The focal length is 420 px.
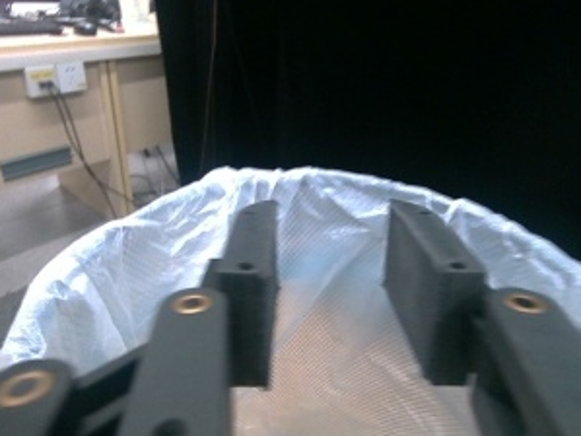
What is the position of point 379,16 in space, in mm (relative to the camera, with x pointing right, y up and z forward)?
(227, 512, 1061)

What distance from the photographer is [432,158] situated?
109.1 cm

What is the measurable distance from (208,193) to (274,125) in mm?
1236

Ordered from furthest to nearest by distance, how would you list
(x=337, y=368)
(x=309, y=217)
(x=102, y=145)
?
1. (x=102, y=145)
2. (x=337, y=368)
3. (x=309, y=217)

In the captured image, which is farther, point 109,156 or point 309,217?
point 109,156

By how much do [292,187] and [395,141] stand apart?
95.5cm

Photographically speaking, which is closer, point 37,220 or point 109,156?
point 109,156

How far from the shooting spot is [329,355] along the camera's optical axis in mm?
304

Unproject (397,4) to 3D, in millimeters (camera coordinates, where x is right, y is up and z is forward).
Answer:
(261, 521, 1020)

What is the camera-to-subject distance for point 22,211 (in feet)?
5.750

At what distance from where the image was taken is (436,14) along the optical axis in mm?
963

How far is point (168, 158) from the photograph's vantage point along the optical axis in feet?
6.562

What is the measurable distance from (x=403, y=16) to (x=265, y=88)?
1.689ft

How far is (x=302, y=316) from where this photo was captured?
0.292 metres

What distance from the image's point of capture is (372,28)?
3.561 ft

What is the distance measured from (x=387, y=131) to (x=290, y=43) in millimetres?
418

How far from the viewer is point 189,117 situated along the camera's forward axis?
1.362 metres

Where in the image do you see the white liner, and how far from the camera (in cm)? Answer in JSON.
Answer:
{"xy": [335, 359], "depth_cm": 30.5}
